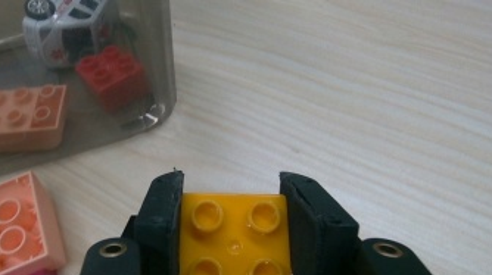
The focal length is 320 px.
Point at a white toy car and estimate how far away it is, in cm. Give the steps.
Location: (67, 25)
Opposite edges: (24, 33), (111, 33)
Size in pixels = 111 − 24 = 87 px
Physical size ≈ 5.3 cm
Depth = focal length × physical size ÷ size in pixels = 320 × 5.3 ÷ 87 = 19.5 cm
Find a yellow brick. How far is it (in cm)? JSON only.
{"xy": [233, 237], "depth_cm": 9.0}
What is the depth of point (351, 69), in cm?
21.4
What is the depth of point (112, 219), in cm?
17.4
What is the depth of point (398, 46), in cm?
22.2
